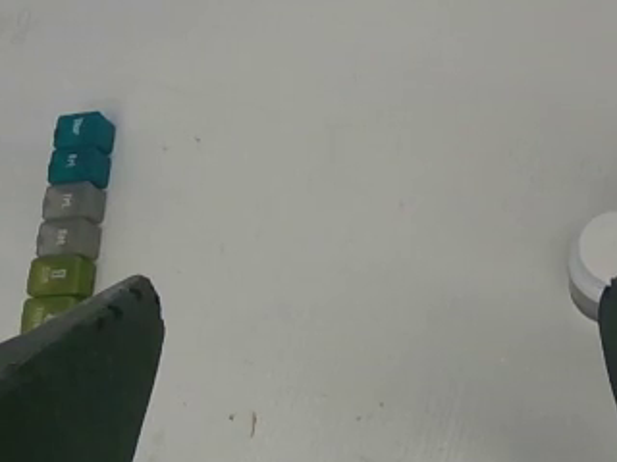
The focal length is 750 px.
The image puts pixel (509, 145) at a depth of 19.3 inches.
The segment joining pixel (525, 364) and pixel (288, 387) has a length of 6.0 inches.
The camera sees pixel (251, 391) at a depth of 19.8 inches.
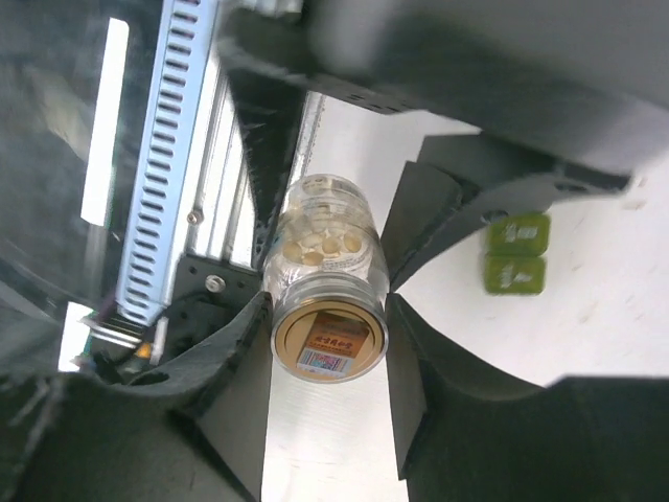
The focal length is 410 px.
The image puts pixel (39, 279) at a depth of 13.6 inches.
The segment joining pixel (325, 391) and pixel (39, 279) has a length of 10.3 inches.
The camera sees pixel (44, 144) at a depth of 12.5 inches.
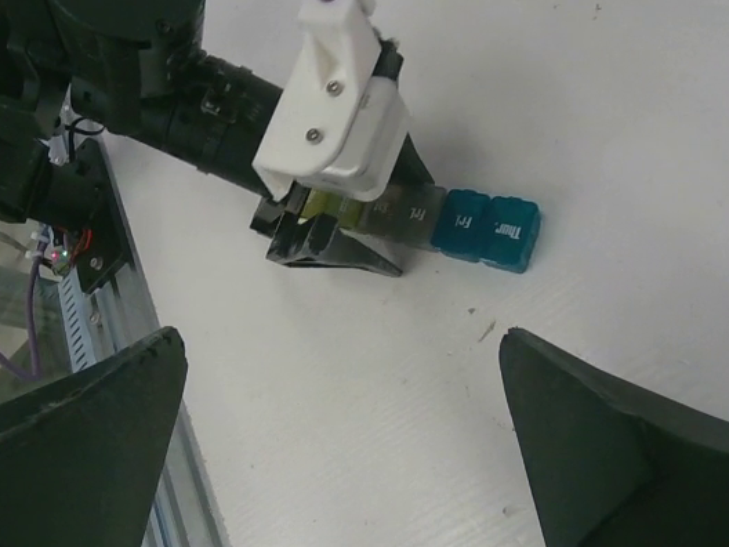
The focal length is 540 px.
The image puts pixel (323, 544) at a depth of 13.2 inches.
The segment joining pixel (182, 312) and pixel (601, 445) has a length of 16.4 inches.
The camera sees pixel (326, 375) at a depth of 14.5 inches.
